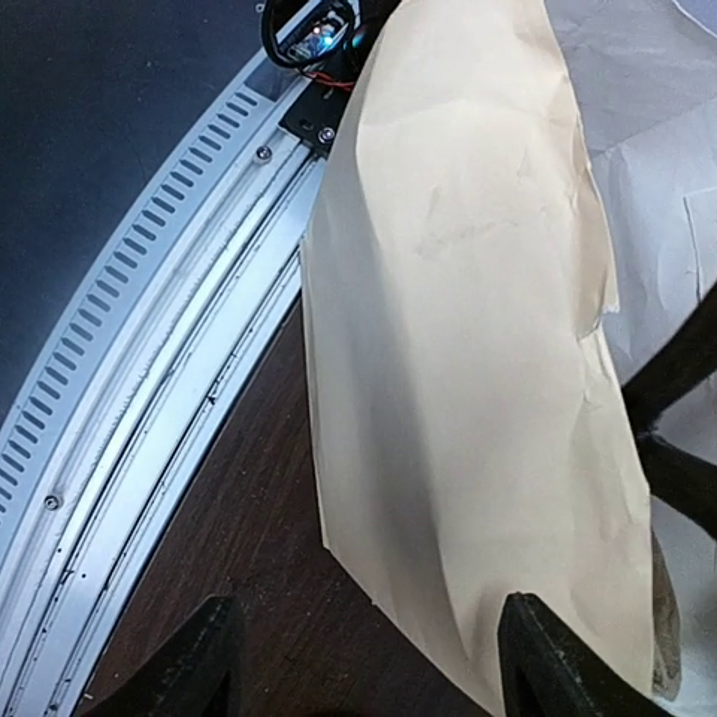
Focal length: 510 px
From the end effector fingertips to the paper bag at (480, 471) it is 39 millimetres.
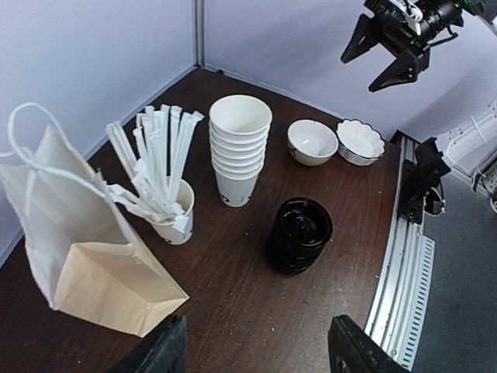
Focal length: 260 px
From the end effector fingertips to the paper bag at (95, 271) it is 188 millimetres.
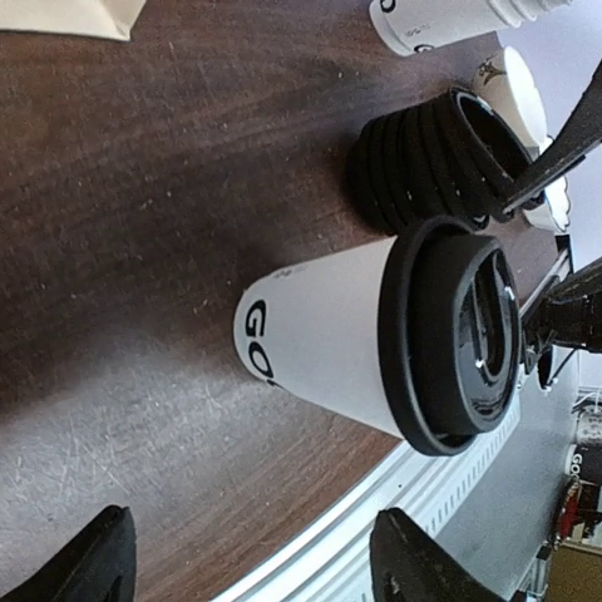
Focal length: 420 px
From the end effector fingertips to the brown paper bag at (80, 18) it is 222 millimetres.
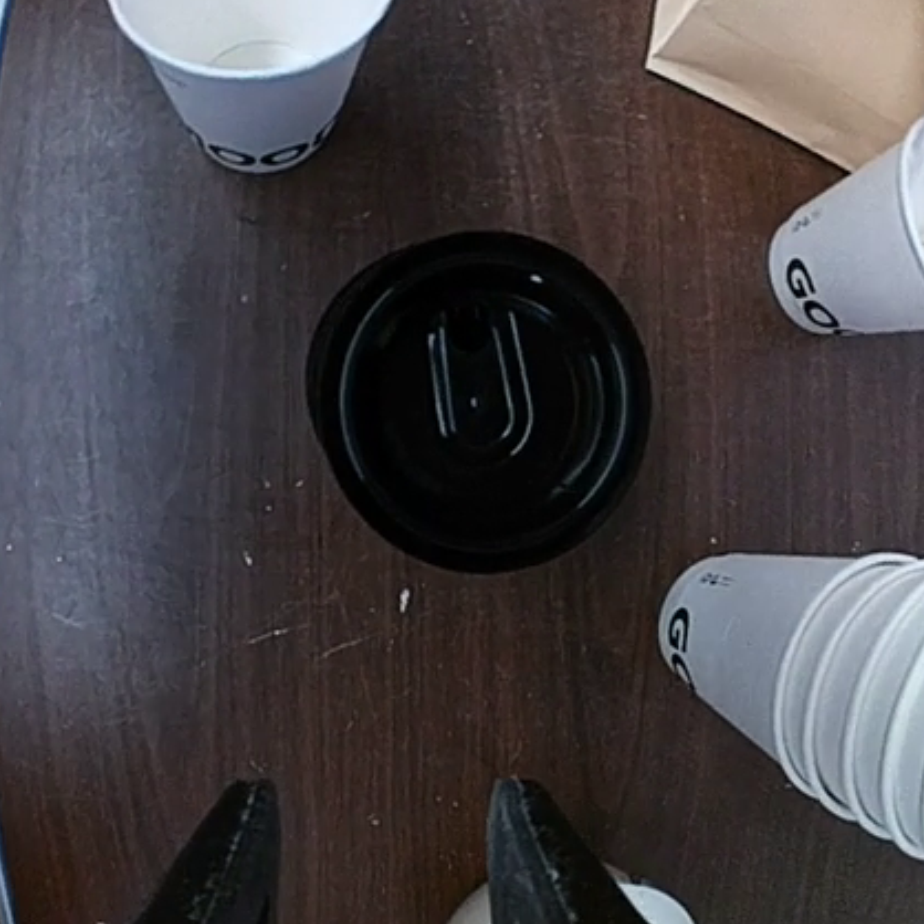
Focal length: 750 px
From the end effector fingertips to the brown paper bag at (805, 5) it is 317 millimetres.
